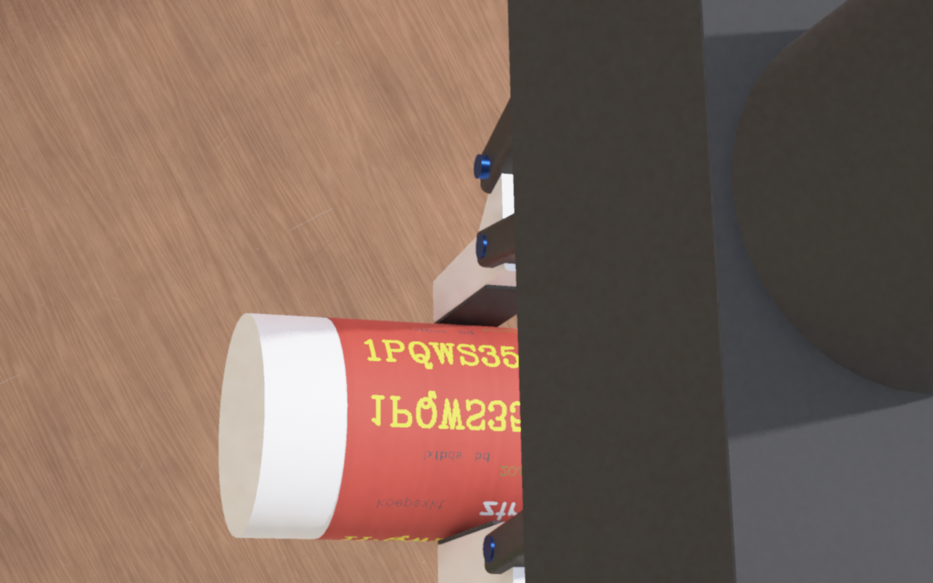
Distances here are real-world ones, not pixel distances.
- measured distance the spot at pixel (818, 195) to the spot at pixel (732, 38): 32 mm
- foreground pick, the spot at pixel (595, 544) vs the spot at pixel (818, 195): the spot at pixel (818, 195)
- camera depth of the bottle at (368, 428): 317 mm
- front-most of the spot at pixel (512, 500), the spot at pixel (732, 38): the spot at pixel (732, 38)
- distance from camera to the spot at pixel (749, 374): 193 mm
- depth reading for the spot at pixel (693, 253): 201 mm
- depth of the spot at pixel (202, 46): 1316 mm
